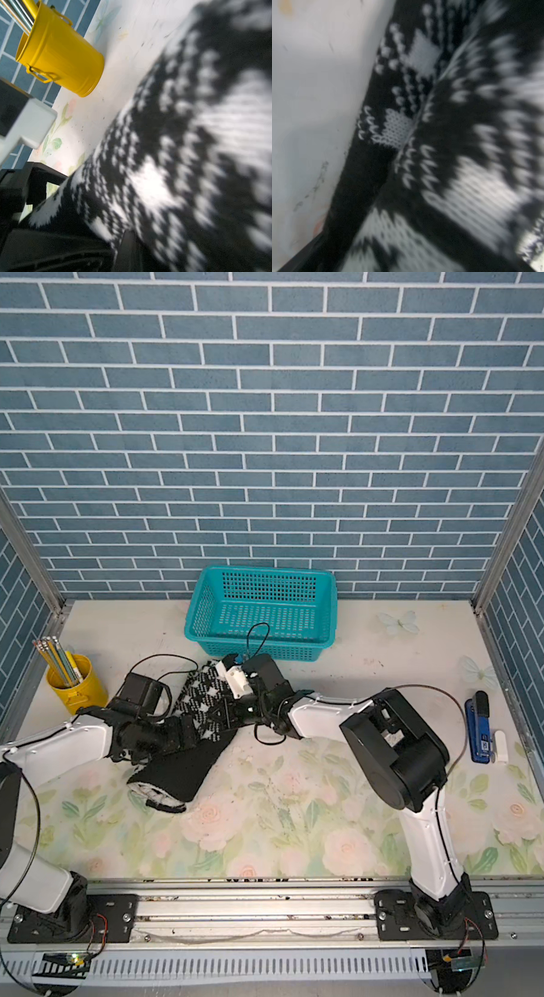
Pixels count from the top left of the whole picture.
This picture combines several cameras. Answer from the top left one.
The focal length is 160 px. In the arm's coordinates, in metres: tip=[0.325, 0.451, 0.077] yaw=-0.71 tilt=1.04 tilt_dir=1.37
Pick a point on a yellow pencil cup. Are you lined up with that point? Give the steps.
Yellow pencil cup: at (62, 53)
Going straight down, the gripper lands at: (175, 226)
Error right in the picture ≈ -0.130 m
Error up in the picture ≈ 0.227 m
Picture right, in the arm's axes = (cos(yaw), sin(yaw)) = (cos(-0.71), sin(-0.71)) = (0.758, -0.652)
Picture up, in the arm's axes = (-sin(yaw), cos(yaw)) = (0.652, 0.758)
Move = error right × picture right + error up × picture up = -0.130 × (0.758, -0.652) + 0.227 × (0.652, 0.758) = (0.049, 0.257) m
New position = tip + move = (0.325, 0.451) + (0.049, 0.257) = (0.374, 0.708) m
Length of the move = √(0.049² + 0.257²) = 0.262 m
Lined up (within 0.02 m)? 0.262 ≥ 0.02, so no
